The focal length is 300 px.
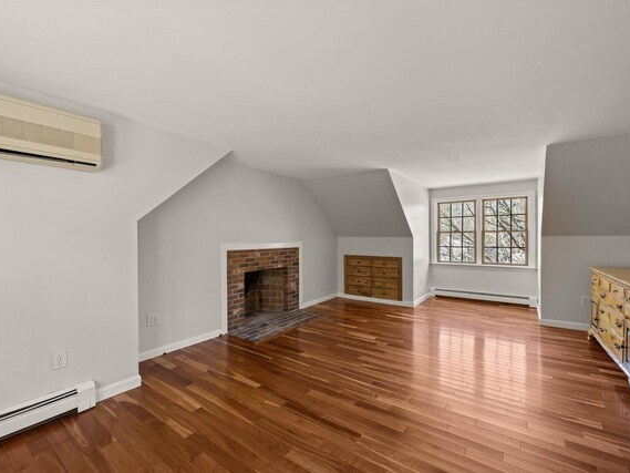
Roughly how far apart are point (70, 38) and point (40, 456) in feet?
7.75

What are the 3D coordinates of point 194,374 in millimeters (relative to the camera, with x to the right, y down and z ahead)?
(-1138, 1300, 2770)

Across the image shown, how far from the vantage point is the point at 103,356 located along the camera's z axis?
2.38m

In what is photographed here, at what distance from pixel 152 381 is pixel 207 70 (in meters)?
2.59

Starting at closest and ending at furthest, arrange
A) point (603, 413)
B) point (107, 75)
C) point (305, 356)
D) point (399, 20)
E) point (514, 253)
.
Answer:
point (399, 20) < point (107, 75) < point (603, 413) < point (305, 356) < point (514, 253)

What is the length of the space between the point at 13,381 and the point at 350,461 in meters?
2.28

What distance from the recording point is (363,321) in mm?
4533

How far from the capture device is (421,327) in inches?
168

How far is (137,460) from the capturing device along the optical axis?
1.73 meters

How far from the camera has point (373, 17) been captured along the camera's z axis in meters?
1.33

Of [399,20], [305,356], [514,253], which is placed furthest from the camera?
[514,253]

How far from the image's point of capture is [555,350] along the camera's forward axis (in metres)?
3.43

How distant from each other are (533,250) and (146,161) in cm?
611

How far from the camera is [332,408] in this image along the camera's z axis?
2272 mm

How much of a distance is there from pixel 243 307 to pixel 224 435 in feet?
7.39

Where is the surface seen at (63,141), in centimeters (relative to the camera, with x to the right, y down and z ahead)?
(-174, -66, 201)

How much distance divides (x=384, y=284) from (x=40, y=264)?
4.95 m

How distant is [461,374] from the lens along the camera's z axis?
112 inches

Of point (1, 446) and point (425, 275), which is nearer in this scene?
point (1, 446)

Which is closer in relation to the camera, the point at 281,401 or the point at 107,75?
the point at 107,75

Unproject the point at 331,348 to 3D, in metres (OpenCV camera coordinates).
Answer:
(0.18, 1.29, 3.46)

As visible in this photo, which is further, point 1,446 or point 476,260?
point 476,260

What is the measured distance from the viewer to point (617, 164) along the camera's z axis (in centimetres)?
324
